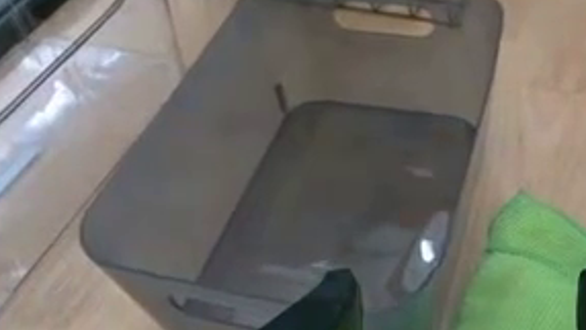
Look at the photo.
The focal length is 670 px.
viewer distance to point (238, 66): 36.4 cm
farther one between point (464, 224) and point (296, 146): point (296, 146)
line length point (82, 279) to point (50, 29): 24.6 cm
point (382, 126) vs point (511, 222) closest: point (511, 222)
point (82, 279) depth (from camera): 36.1 cm
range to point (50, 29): 53.4 cm
